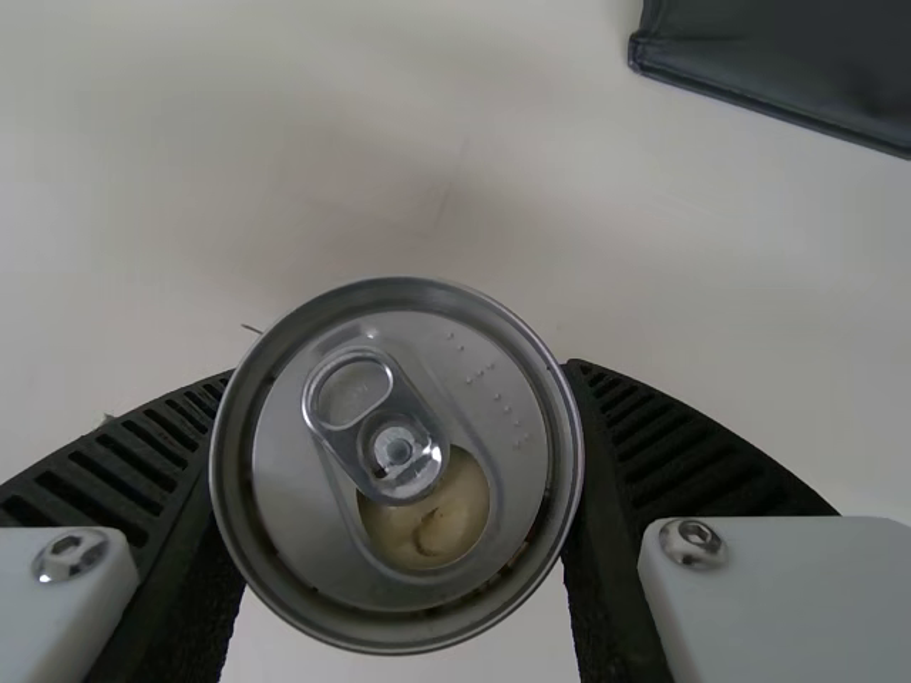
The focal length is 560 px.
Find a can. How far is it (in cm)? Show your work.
Pixel: (396, 461)
Endpoints: (396, 278), (396, 653)
Size in pixels = 653 - 278 = 375 px
Actual size ≈ 5.5 cm
Depth = focal length × actual size / size in pixels = 560 × 5.5 / 375 = 8.2 cm
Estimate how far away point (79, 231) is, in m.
0.259
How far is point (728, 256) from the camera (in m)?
0.262
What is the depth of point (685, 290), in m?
0.258
